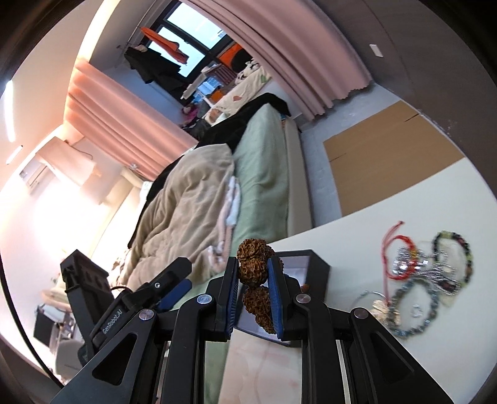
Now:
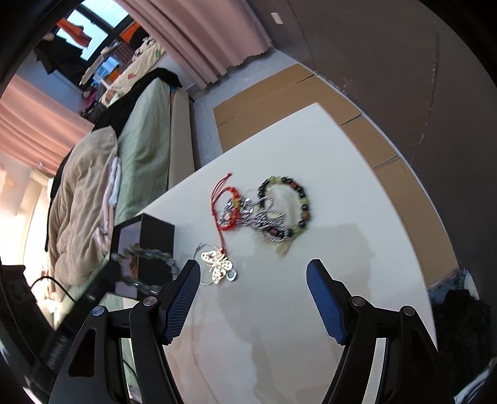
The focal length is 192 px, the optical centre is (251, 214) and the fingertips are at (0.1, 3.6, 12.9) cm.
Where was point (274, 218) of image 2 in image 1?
[447, 272]
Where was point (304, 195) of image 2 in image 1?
[468, 251]
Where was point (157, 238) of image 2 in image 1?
[317, 278]
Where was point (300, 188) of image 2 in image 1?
[466, 244]
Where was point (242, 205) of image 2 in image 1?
[417, 256]
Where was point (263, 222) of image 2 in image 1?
[438, 275]
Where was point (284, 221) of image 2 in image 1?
[455, 276]
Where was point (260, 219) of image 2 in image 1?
[436, 272]
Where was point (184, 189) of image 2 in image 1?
[339, 229]
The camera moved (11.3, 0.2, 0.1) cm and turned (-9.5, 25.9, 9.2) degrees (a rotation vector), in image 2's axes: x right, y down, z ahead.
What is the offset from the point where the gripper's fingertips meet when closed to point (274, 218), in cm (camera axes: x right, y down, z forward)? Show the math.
Same point in image 1: (447, 272)
Lens distortion: too large to triangulate
Estimated depth ~ 18.8 cm
Right of the camera = (x - centre x) * depth / focal length = (274 - 251) * 18.8 / 192 = 2.3 cm
Down from the camera = (y - centre y) * depth / focal length = (218 - 214) * 18.8 / 192 = 0.4 cm
From the fingertips = (right, down, depth) - fingertips = (2.3, 0.4, 18.8) - (0.1, 3.6, 12.9) = (2.2, -3.2, 5.9) cm
Between the fingers? no
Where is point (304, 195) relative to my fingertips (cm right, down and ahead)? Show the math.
Same point in image 1: (468, 251)
Lens distortion: too large to triangulate
Estimated depth ~ 18.5 cm
Right of the camera ~ 5.3 cm
Down from the camera ~ -1.9 cm
From the fingertips = (right, down, depth) - fingertips = (5.3, -1.9, 18.5) - (0.1, 3.6, 12.9) = (5.2, -5.5, 5.6) cm
Between the fingers? no
